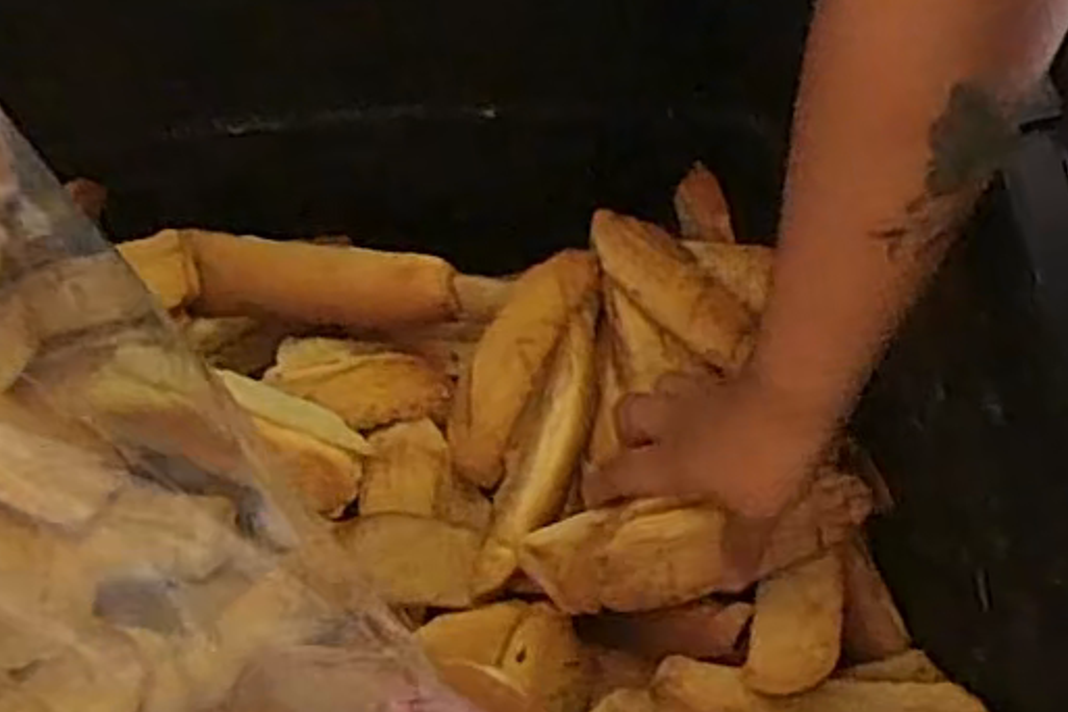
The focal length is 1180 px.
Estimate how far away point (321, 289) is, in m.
0.58
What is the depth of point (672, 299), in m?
0.60
